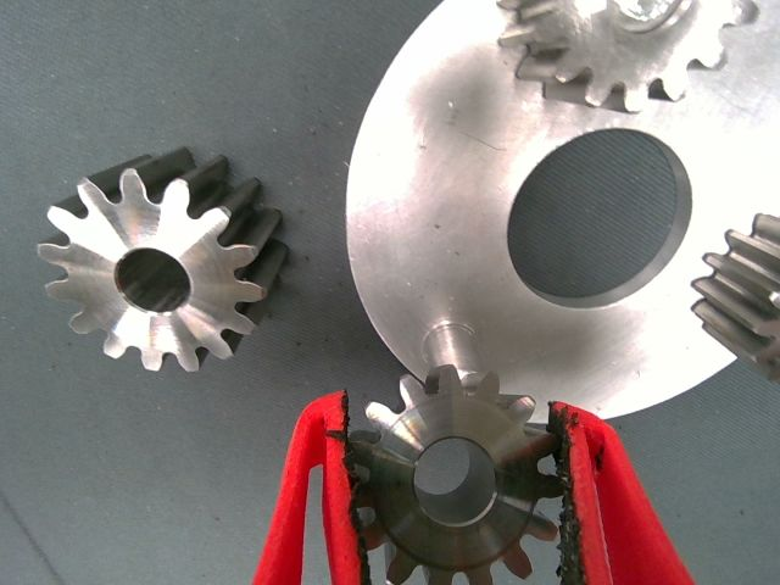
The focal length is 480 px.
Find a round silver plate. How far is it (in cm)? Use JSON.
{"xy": [456, 131], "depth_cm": 11.1}
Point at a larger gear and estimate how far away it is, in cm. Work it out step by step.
Pixel: (451, 533)
Edges: (365, 480), (538, 471)
Size in pixels = √((538 - 365)² + (480 - 471)²) = 173 px
Actual size ≈ 3.1 cm
Depth = focal length × actual size / size in pixels = 480 × 3.1 / 173 = 8.6 cm
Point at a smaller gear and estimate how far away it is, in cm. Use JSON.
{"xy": [737, 310], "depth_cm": 12.5}
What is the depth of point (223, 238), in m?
0.108
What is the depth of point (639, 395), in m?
0.148
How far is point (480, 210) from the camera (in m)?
0.121
